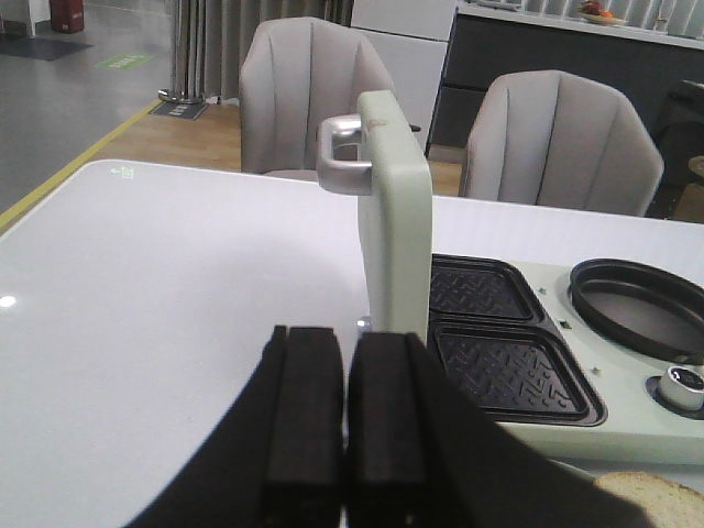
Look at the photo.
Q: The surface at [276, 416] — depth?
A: 8.4 centimetres.
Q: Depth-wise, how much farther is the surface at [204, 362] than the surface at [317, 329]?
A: 38.8 centimetres.
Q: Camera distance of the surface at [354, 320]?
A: 58.7 centimetres.
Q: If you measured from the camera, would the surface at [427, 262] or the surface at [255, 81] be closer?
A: The surface at [427, 262].
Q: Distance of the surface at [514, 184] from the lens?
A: 141.8 centimetres.
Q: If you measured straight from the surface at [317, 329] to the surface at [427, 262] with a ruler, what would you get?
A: 22.3 centimetres.
